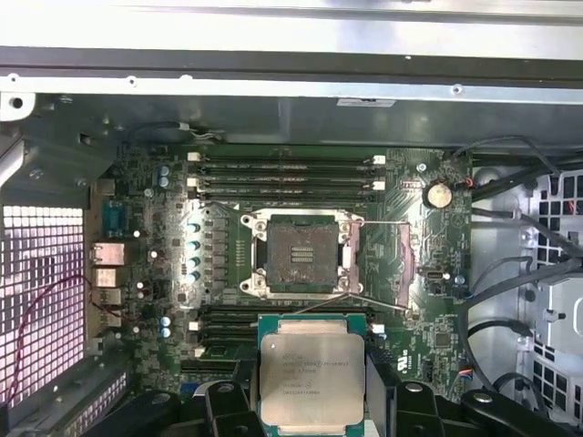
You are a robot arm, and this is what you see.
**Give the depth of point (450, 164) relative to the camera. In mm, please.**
~305 millimeters.

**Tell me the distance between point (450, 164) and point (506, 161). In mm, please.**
~58 millimeters.

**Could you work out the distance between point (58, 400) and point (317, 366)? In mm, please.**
~186 millimeters.

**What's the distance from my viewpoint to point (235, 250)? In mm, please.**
~303 millimeters.

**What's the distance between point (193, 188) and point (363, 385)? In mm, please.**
~206 millimeters.

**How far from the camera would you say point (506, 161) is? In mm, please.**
~318 millimeters.

